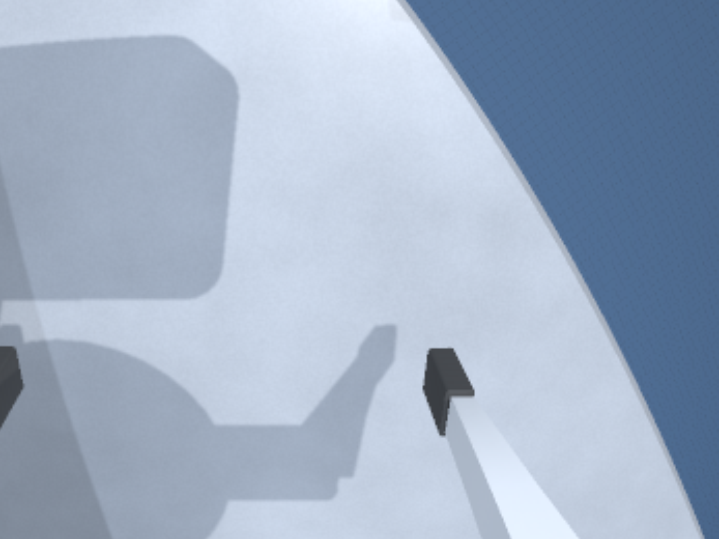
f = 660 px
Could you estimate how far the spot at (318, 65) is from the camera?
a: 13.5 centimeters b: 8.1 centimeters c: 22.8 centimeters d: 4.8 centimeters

a

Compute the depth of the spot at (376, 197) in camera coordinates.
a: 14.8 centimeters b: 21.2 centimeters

a

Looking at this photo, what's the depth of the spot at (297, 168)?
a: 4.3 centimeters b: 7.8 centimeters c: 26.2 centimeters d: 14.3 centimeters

d

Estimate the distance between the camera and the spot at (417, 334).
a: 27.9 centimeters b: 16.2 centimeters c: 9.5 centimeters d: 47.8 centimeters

b

